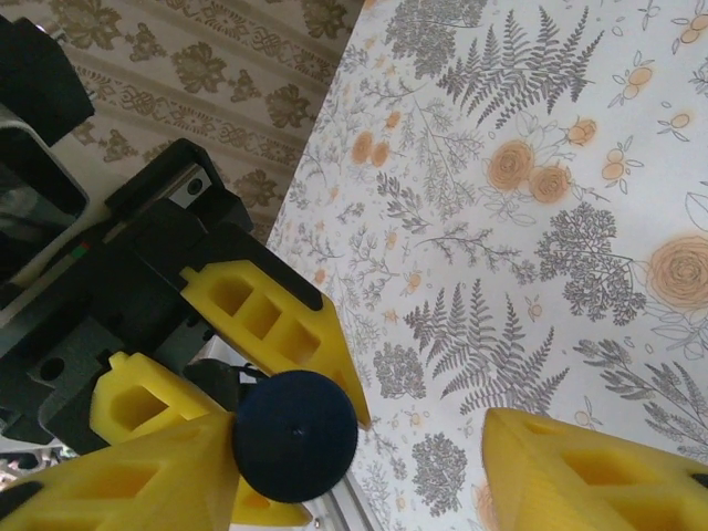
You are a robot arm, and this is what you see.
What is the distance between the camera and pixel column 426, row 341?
37.7 cm
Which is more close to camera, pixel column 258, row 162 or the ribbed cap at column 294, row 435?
The ribbed cap at column 294, row 435
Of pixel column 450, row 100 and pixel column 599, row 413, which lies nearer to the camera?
Pixel column 599, row 413
